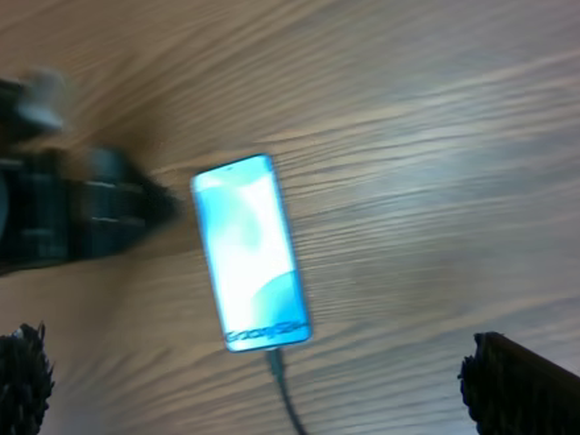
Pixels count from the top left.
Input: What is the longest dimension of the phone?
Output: 15.7 cm.
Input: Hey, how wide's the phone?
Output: 7.6 cm.
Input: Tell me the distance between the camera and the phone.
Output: 35.8 cm.
